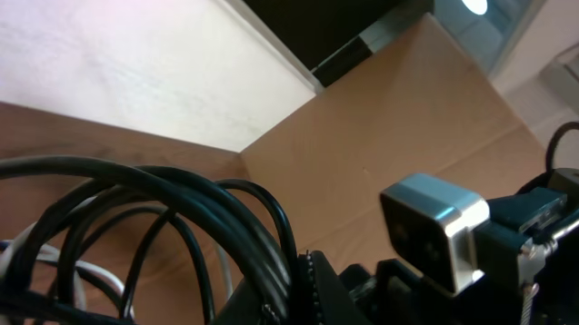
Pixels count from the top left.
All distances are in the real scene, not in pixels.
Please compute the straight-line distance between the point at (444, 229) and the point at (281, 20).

71.3 cm

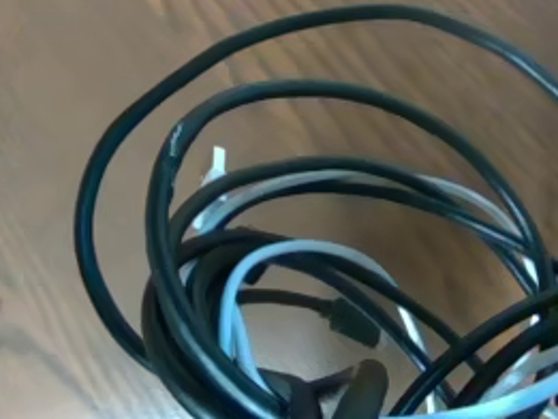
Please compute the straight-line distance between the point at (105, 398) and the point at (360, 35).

25.3 cm

